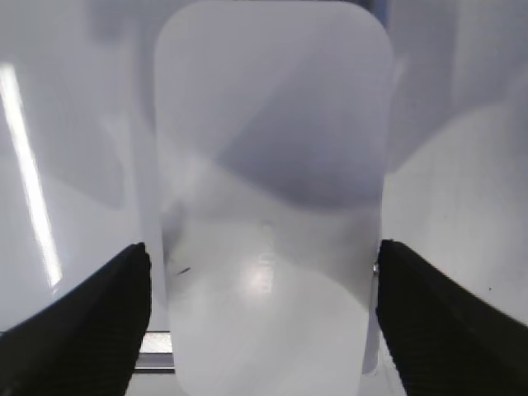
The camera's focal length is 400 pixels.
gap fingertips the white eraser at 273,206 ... 2.1 cm.
